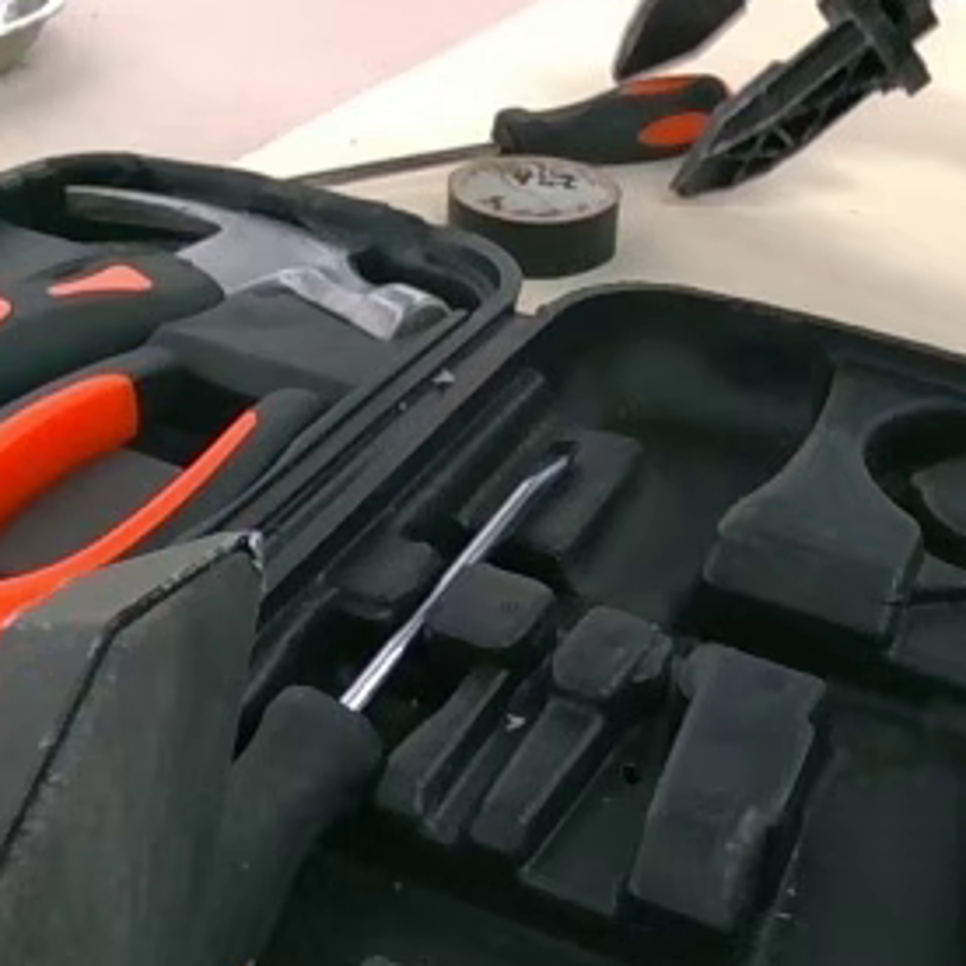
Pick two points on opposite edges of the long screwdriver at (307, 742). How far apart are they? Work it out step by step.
True span ≈ 1.8 cm
Edges: (265, 717), (373, 782)
Span in the image = √((373 - 265)² + (782 - 717)²) = 126 px
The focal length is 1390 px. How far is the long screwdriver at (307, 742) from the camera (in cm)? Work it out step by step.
Depth = focal length × true span / span in the image = 1390 × 1.8 / 126 = 19.9 cm
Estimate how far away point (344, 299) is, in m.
0.317
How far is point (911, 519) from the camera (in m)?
0.276
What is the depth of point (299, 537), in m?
0.228
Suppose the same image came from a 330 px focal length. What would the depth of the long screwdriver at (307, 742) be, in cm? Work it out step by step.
Depth = focal length × true span / span in the image = 330 × 1.8 / 126 = 4.7 cm
